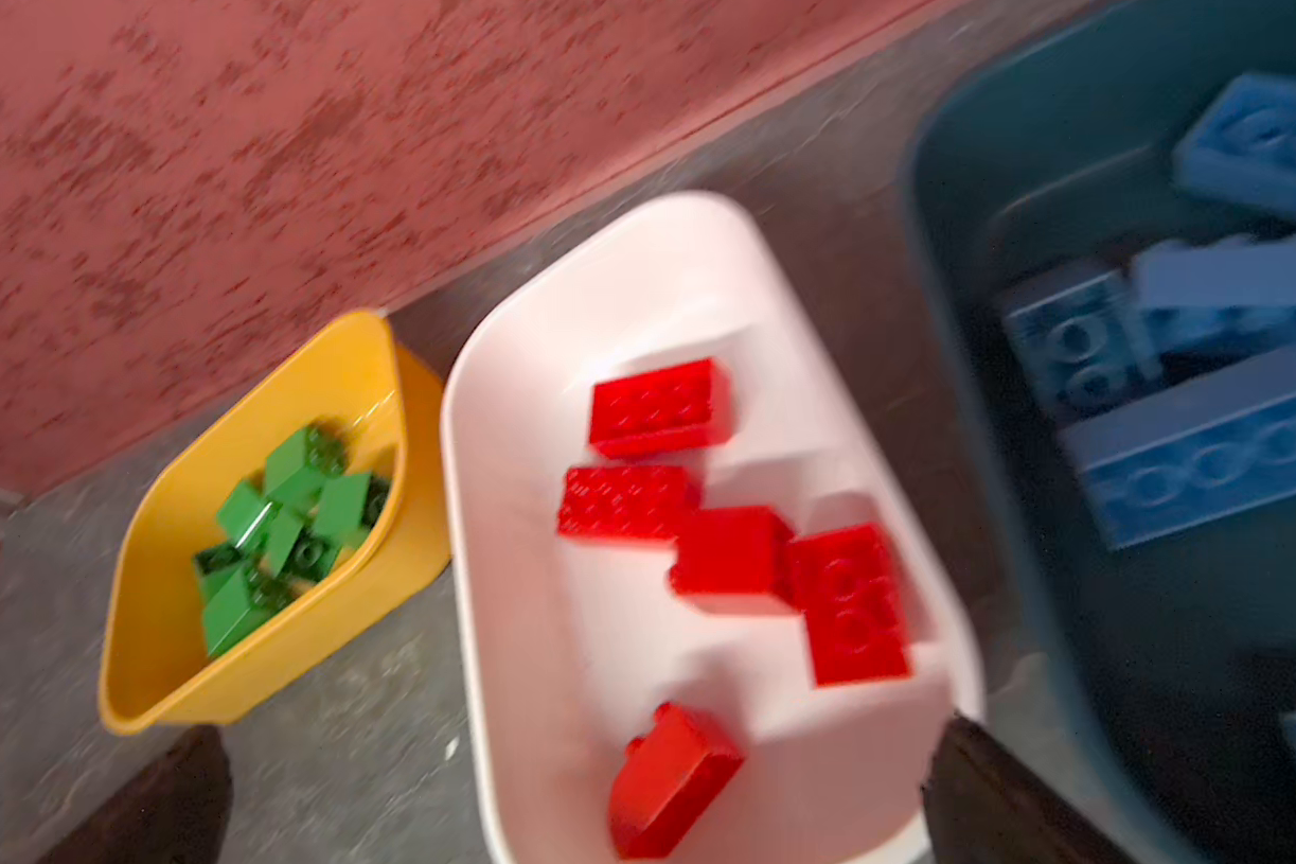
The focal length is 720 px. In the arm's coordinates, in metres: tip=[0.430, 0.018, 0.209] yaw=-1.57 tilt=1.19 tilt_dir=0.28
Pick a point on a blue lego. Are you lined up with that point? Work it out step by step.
Blue lego: at (1262, 430)
Where the gripper would land if lowered straight down: (854, 838)
Offset right in the picture ≈ 0.123 m
Offset up in the picture ≈ 0.084 m
Picture right, in the arm's axes = (cos(yaw), sin(yaw)) = (cos(-1.57), sin(-1.57)) = (0.001, -1.000)
Picture up, in the arm's axes = (-sin(yaw), cos(yaw)) = (1.000, 0.001)
Move = offset right × picture right + offset up × picture up = 0.123 × (0.001, -1.000) + 0.084 × (1.000, 0.001) = (0.084, -0.123) m
New position = tip + move = (0.430, 0.018) + (0.084, -0.123) = (0.514, -0.105) m
Length of the move = √(0.084² + (-0.123)²) = 0.149 m
Lined up (within 0.02 m)? 0.149 ≥ 0.02, so no
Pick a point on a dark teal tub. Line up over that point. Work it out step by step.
Dark teal tub: at (1241, 621)
Where the gripper would land if lowered straight down: (854, 838)
Offset right in the picture ≈ 0.102 m
Offset up in the picture ≈ 0.046 m
Picture right, in the arm's axes = (cos(yaw), sin(yaw)) = (cos(-1.57), sin(-1.57)) = (0.001, -1.000)
Picture up, in the arm's axes = (-sin(yaw), cos(yaw)) = (1.000, 0.001)
Move = offset right × picture right + offset up × picture up = 0.102 × (0.001, -1.000) + 0.046 × (1.000, 0.001) = (0.046, -0.102) m
New position = tip + move = (0.430, 0.018) + (0.046, -0.102) = (0.476, -0.084) m
Length of the move = √(0.046² + (-0.102)²) = 0.112 m
Lined up already (within 0.02 m)? 0.112 ≥ 0.02, so no
